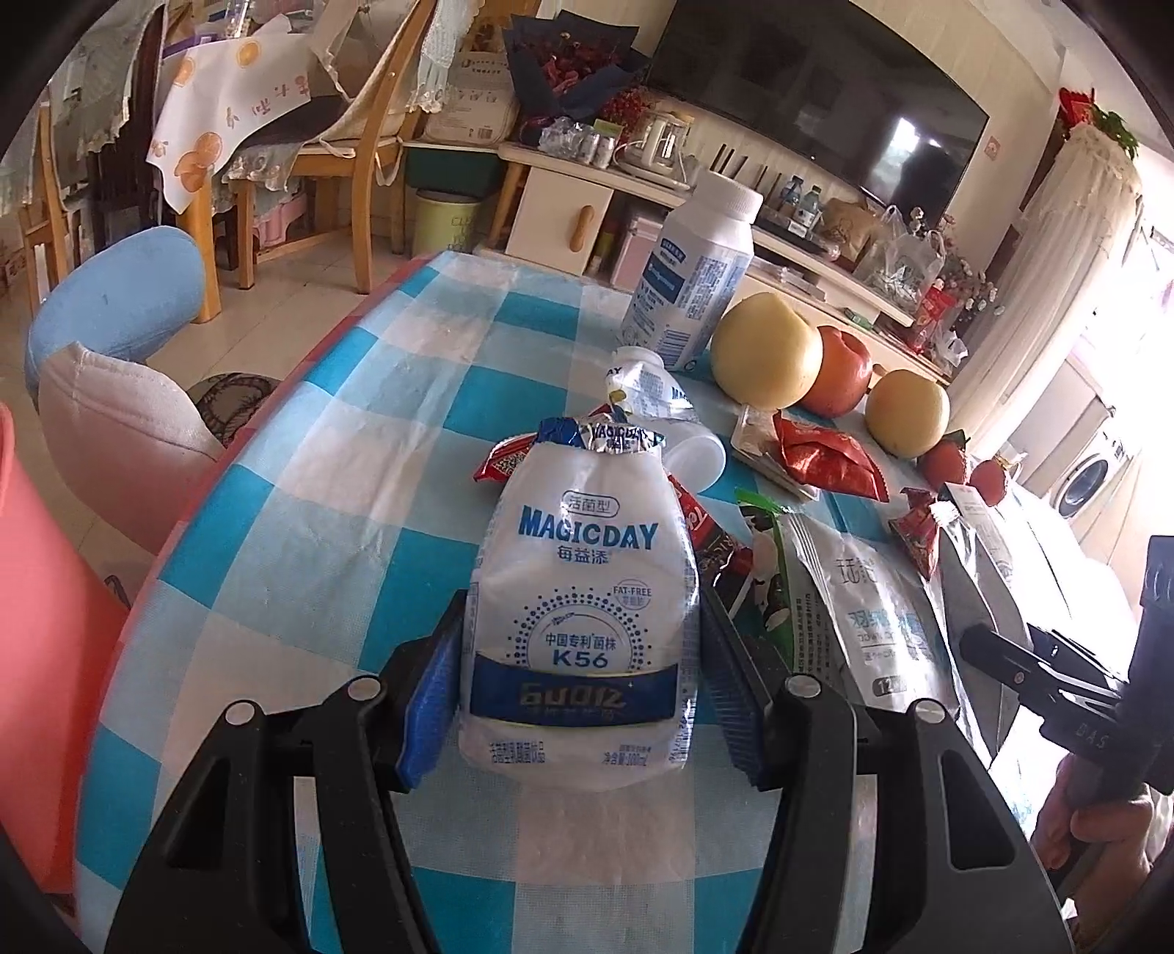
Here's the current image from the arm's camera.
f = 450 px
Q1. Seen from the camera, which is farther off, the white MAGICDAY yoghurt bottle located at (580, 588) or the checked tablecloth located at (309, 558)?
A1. checked tablecloth

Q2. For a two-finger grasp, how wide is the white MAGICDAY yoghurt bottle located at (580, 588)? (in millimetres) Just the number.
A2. 54

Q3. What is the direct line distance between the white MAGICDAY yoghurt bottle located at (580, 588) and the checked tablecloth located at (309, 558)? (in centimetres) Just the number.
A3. 10.2

